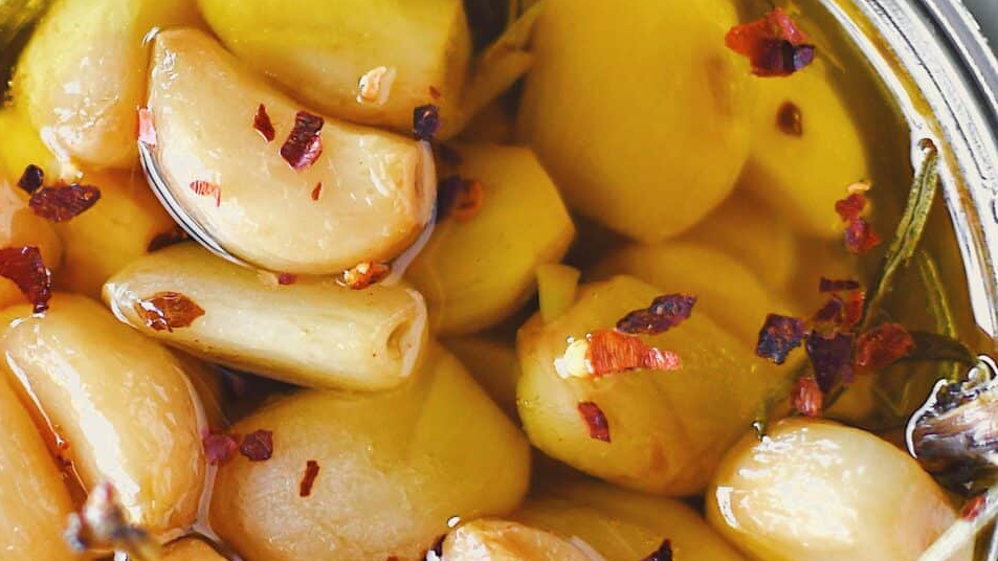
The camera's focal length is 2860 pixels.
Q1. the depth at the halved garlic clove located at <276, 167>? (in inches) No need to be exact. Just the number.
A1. 7

